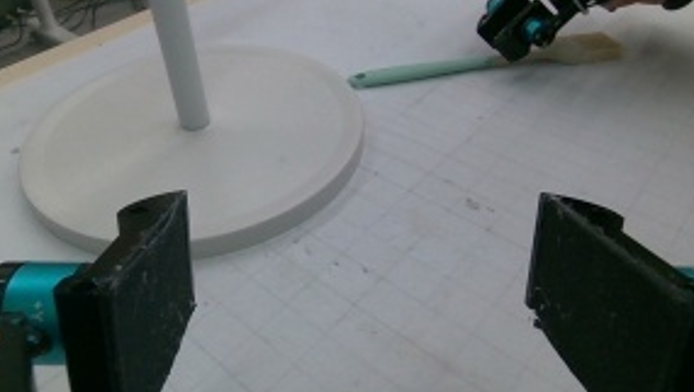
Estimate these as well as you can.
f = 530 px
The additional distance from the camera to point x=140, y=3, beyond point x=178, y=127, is 177.5 cm.
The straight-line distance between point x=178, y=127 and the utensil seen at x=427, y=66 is 18.0 cm.
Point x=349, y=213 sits 27.8 cm from the camera.
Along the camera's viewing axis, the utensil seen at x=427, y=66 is 38.2 cm out.
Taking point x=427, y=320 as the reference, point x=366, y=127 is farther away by 10.8 cm.
